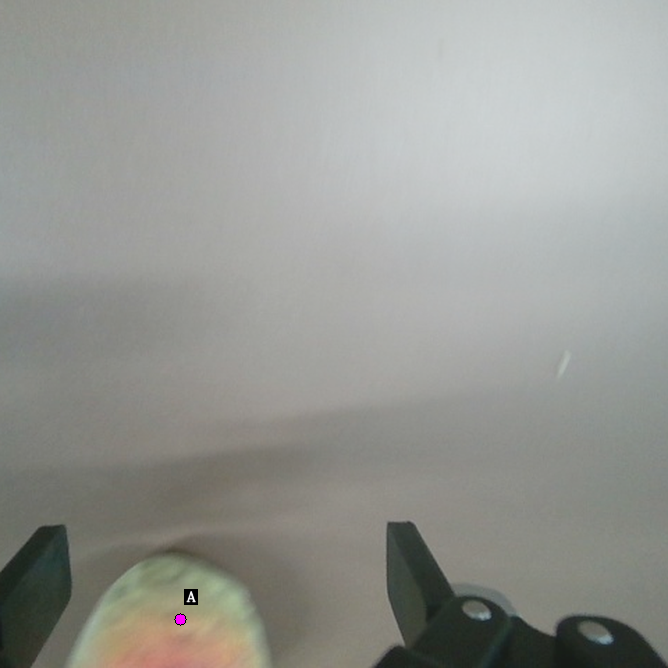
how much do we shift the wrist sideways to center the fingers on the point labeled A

2.1 cm to the left

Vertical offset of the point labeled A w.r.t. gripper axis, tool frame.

5.6 cm down

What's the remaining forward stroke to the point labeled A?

3.9 cm

